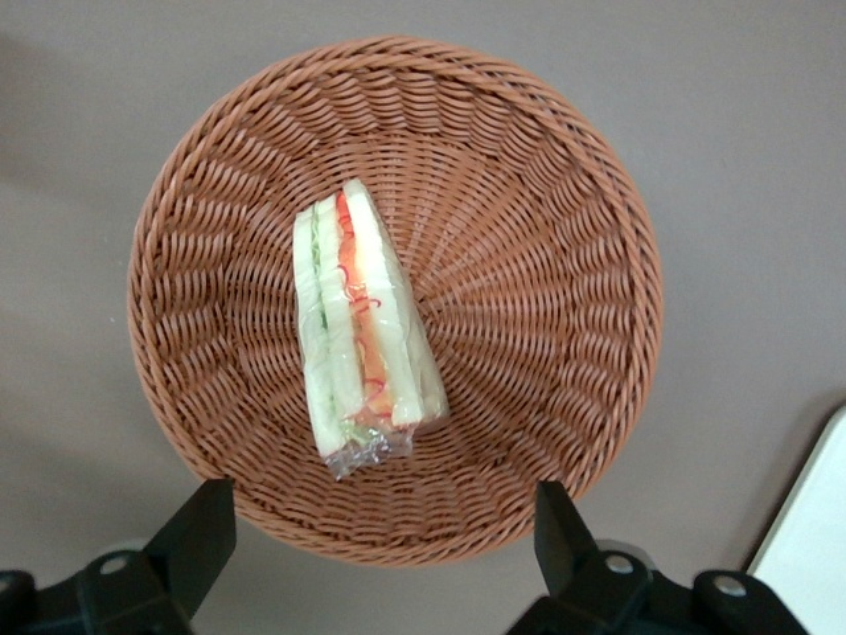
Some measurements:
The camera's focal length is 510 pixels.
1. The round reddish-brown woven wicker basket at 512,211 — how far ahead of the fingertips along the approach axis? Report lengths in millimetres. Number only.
160
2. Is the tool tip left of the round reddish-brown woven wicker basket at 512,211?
Yes
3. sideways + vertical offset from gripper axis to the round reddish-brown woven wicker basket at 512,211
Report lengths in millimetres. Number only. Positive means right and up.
[64, 95]
